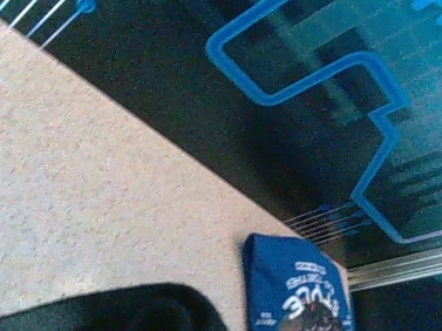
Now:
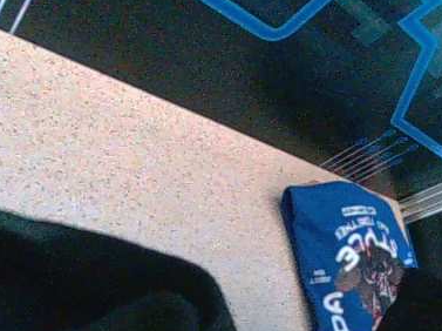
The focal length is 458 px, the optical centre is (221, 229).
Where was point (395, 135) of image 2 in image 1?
[353, 208]
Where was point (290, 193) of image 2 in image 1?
[253, 239]
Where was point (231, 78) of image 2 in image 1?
[222, 128]
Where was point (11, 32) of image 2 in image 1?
[41, 46]
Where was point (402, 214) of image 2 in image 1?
[349, 281]
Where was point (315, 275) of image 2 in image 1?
[262, 317]
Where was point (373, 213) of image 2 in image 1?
[323, 272]
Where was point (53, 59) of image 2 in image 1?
[71, 77]
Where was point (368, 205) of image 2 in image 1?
[320, 265]
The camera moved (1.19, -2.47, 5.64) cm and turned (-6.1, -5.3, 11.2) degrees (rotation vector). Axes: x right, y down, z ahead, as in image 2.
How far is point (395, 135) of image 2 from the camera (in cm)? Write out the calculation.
In image 1: (353, 208)
Lens distortion: small
Corrected for the turn = (353, 208) rotated by (6.1, 5.3, -11.2) degrees = (390, 127)
Disparity in y = 127 − 135 = -8 px, too small to triangulate
Depth by eye ≈ 71.2 cm
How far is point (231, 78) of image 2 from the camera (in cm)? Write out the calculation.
In image 1: (222, 128)
Lens distortion: small
Corrected for the turn = (222, 128) rotated by (6.1, 5.3, -11.2) degrees = (240, 73)
Disparity in x = 240 − 231 = 9 px, too small to triangulate
Depth by eye ≈ 55.5 cm
